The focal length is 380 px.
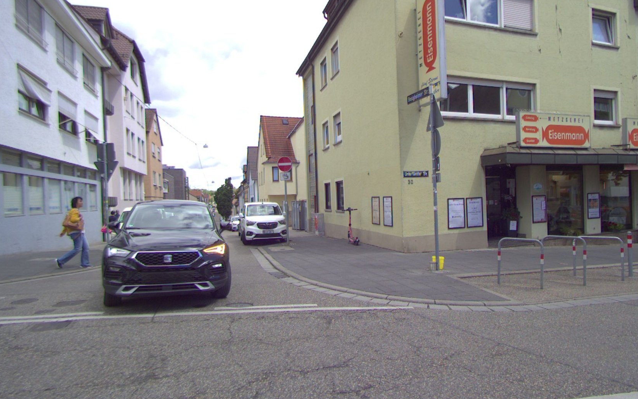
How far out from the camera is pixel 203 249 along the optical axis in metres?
5.66

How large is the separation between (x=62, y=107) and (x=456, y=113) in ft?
52.1

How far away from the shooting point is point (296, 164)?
37105 millimetres

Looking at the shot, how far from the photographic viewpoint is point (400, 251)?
394 inches

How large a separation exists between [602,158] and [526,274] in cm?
723

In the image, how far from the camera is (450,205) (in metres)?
11.4

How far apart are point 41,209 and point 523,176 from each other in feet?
57.2

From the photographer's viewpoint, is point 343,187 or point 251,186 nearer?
point 343,187

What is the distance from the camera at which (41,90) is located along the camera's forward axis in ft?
45.9

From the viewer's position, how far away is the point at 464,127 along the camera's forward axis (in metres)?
11.6

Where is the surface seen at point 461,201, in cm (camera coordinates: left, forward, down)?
(-435, 1149, 5)

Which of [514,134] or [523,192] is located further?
[523,192]

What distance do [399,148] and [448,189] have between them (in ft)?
6.68

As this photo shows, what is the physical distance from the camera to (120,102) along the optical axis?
85.6 feet

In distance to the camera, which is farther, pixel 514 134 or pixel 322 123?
pixel 322 123

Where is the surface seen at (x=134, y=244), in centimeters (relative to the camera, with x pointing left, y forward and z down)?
(258, 535, 61)

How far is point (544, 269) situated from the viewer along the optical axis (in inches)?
329

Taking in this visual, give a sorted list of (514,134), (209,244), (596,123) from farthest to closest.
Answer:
1. (596,123)
2. (514,134)
3. (209,244)

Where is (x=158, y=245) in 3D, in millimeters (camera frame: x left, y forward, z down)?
(2245, 5345, 620)

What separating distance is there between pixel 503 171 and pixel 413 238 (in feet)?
16.6

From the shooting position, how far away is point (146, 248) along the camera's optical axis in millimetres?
5322

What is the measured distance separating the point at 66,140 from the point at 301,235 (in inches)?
426

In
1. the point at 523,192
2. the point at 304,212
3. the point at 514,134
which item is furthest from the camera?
the point at 304,212
